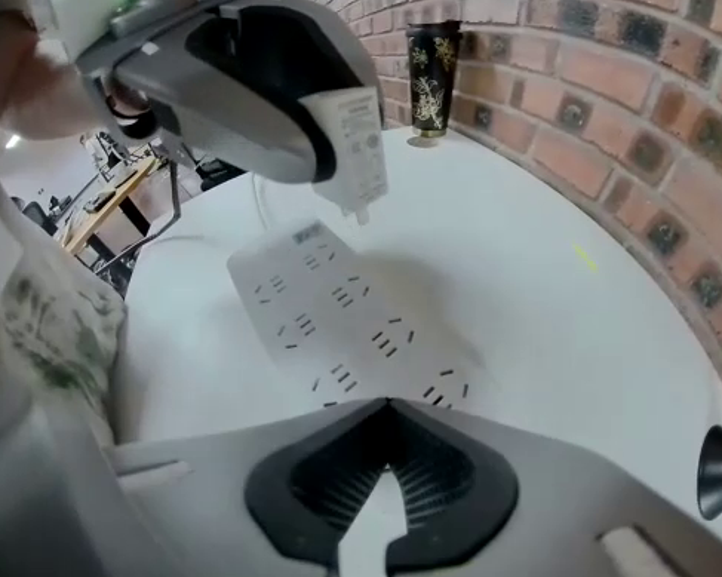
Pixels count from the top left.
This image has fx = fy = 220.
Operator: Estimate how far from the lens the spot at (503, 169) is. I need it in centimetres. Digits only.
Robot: 26.5
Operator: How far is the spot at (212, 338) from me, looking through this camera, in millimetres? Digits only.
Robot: 174
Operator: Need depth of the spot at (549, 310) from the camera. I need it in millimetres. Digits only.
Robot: 144
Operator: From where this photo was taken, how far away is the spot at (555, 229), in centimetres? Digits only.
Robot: 19.1
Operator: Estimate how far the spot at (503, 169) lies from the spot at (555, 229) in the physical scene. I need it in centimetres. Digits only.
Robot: 13.2
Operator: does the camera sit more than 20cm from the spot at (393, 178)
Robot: Yes
